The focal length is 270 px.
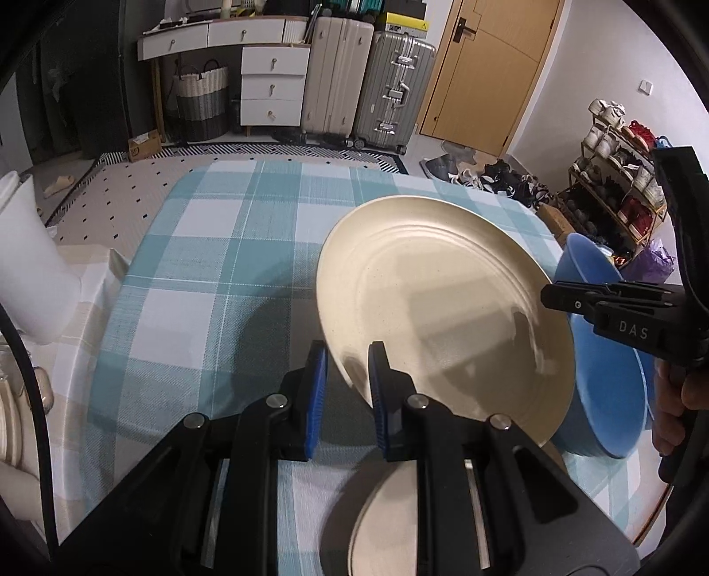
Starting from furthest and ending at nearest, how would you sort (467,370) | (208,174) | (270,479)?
1. (208,174)
2. (467,370)
3. (270,479)

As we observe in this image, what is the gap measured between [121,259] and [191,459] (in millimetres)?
558

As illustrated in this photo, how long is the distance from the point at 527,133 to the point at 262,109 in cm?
263.6

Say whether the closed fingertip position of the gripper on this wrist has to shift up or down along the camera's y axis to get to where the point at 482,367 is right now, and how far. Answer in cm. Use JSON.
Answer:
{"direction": "down", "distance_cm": 3.0}

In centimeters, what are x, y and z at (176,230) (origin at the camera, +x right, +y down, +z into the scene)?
(-22.8, -6.2, 31.3)

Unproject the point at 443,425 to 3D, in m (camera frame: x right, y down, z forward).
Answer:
(0.027, 0.041, 0.063)

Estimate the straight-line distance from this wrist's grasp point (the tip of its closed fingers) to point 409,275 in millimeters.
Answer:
85

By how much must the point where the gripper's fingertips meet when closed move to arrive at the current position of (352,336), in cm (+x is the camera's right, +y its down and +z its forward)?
(0.4, -0.1, 2.1)

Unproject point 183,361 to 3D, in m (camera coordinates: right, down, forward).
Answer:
(-0.153, 0.080, 0.214)

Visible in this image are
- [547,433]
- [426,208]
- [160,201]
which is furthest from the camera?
[160,201]

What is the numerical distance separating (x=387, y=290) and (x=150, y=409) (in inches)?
9.11

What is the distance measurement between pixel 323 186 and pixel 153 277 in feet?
0.953

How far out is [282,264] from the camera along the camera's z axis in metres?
0.310

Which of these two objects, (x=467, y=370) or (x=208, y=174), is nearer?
(x=467, y=370)

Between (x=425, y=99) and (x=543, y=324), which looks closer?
(x=543, y=324)

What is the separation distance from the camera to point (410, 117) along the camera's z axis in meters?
1.594

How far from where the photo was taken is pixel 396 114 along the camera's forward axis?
156.6cm

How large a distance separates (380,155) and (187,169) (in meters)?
1.297

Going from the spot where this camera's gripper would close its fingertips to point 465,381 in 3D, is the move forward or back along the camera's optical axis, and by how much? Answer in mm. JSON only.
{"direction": "forward", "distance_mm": 29}

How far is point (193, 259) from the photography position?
0.288m

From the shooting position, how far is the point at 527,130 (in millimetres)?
2139

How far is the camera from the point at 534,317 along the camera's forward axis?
193mm

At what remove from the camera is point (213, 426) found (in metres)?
0.065

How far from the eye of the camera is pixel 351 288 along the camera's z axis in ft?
0.558

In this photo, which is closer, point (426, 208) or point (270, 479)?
point (270, 479)

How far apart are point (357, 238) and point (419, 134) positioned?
8.575 ft

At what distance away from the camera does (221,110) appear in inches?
58.26
